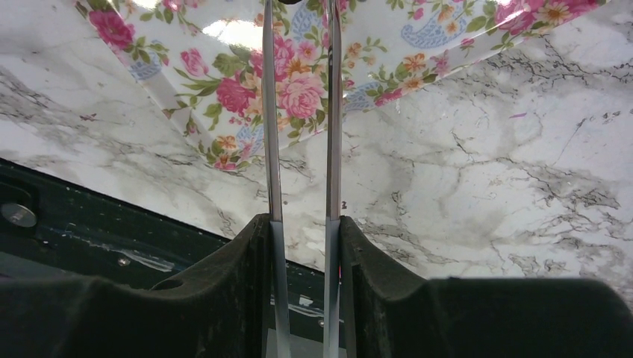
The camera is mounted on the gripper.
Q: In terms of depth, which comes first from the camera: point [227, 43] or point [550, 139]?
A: Point [227, 43]
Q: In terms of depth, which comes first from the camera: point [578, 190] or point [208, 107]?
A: Point [208, 107]
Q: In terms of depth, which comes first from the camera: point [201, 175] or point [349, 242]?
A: Point [349, 242]
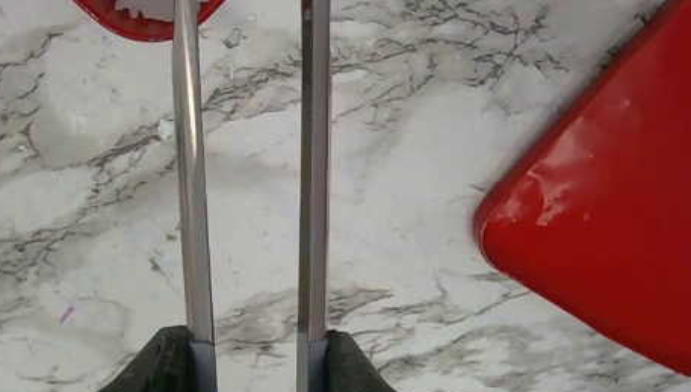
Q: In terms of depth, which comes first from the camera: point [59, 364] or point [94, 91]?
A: Point [94, 91]
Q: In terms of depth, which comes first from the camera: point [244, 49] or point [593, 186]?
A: Point [244, 49]
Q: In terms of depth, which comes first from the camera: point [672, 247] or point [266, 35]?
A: Point [266, 35]
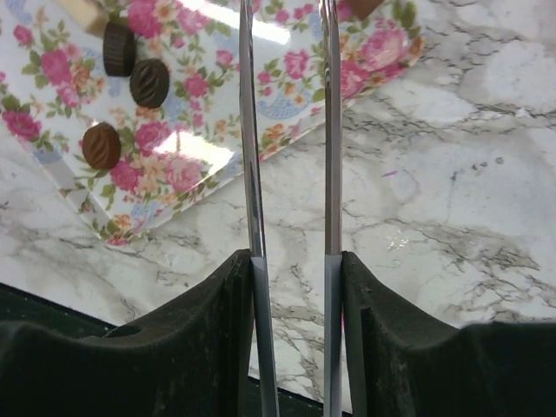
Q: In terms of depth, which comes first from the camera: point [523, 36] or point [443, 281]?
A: Point [523, 36]
